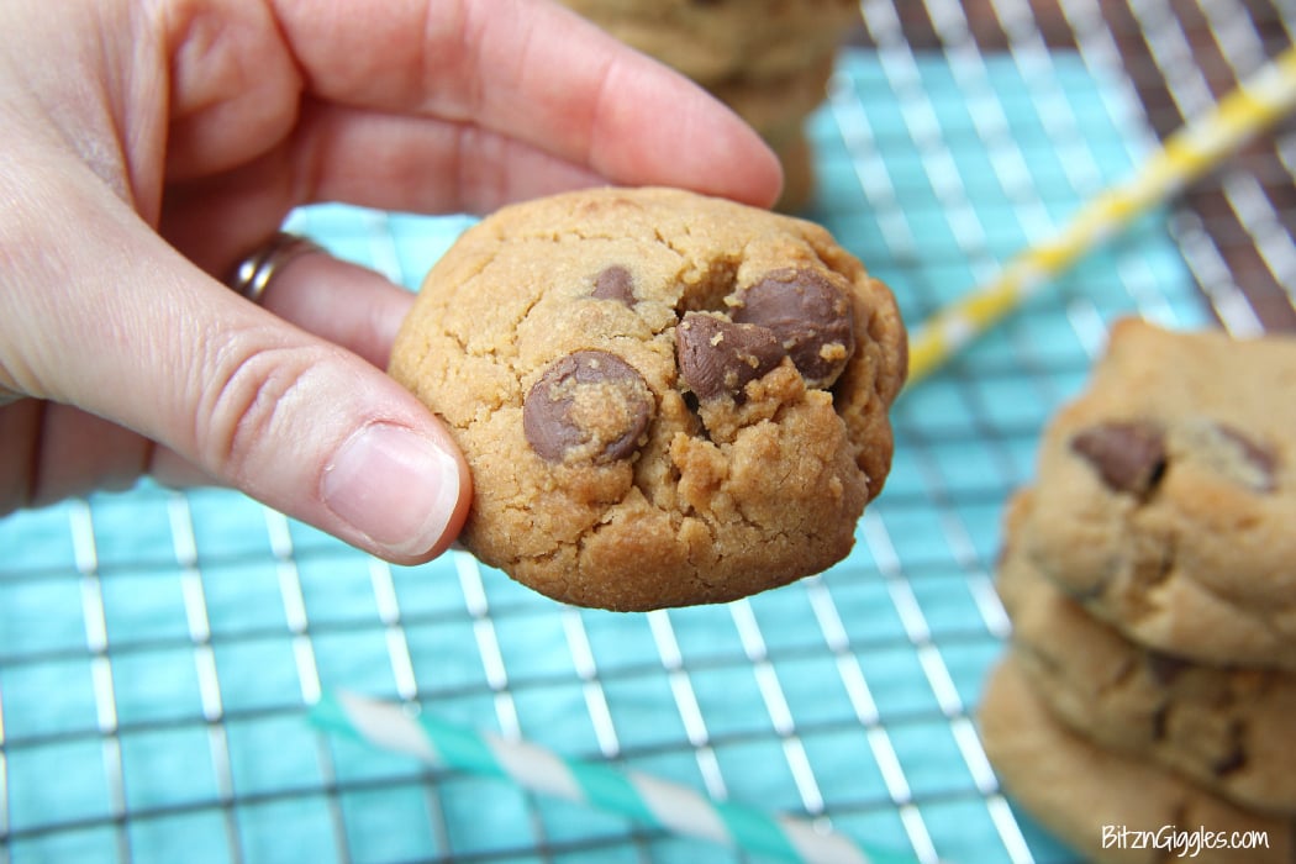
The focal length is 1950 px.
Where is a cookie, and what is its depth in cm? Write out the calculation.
Pixel: (658, 391)
Opposite edges: (398, 344), (888, 438)
Size in the image = √((888 − 398)² + (438 − 344)²) = 499 px
Actual size ≈ 5.5 cm
Distance from the camera = focal length × actual size ÷ size in the image = 1950 × 5.5 ÷ 499 = 21.5 cm
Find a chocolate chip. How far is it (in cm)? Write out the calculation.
Pixel: (588, 410)
Opposite edges: (522, 423), (651, 395)
Size in the image = √((651 − 522)² + (423 − 395)²) = 132 px
Actual size ≈ 1.4 cm
Distance from the camera = focal length × actual size ÷ size in the image = 1950 × 1.4 ÷ 132 = 20.7 cm
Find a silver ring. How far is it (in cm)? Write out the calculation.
Pixel: (268, 263)
Opposite edges: (232, 288), (307, 237)
Size in the image = √((307 − 232)² + (288 − 237)²) = 91 px
Actual size ≈ 1.3 cm
Distance from the camera = focal length × actual size ÷ size in the image = 1950 × 1.3 ÷ 91 = 27.9 cm
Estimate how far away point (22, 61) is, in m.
0.227
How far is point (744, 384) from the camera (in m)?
0.211
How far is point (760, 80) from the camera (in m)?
0.345
